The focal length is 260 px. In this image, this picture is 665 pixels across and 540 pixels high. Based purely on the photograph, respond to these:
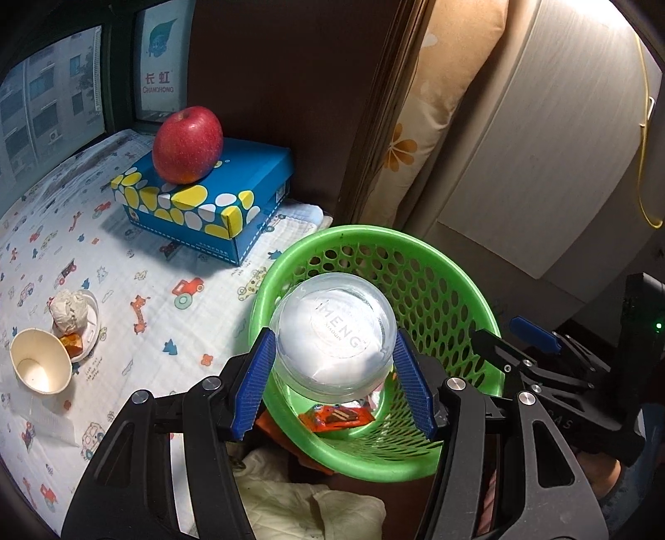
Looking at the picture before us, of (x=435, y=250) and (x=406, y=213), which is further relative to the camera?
(x=406, y=213)

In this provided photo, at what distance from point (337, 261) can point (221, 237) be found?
140 mm

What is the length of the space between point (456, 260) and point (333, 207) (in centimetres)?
43.0

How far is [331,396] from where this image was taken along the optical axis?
0.12 meters

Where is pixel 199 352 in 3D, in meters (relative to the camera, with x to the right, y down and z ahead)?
(-0.133, 0.082, 0.218)

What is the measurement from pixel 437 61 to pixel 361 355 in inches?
23.00

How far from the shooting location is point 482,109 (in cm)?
40.7

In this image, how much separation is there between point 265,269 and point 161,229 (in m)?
0.16

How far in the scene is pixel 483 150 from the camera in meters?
0.42

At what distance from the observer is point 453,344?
1.002ft

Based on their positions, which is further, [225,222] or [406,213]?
[406,213]

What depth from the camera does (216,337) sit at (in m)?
0.23

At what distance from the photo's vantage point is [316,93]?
260 mm

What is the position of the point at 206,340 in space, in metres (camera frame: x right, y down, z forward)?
(-0.128, 0.072, 0.227)

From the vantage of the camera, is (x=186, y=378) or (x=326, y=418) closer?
(x=186, y=378)

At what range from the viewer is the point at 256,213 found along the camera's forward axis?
27.2 centimetres

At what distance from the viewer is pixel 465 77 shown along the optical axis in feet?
1.26
